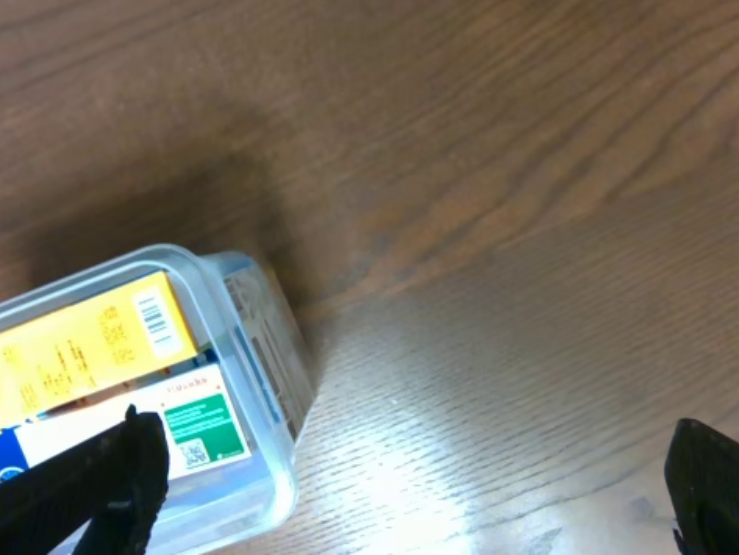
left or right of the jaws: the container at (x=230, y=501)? The answer is left.
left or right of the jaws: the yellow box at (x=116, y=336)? The answer is left.
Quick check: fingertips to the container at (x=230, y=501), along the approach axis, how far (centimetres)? Still 11cm.
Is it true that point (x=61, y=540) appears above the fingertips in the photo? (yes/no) No.
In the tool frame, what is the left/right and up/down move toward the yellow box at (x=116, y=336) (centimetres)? Go 13cm to the left and 5cm down.
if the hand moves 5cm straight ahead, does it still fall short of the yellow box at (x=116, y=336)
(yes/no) Yes
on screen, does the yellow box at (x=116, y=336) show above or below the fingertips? In the camera image, the yellow box at (x=116, y=336) is above the fingertips.
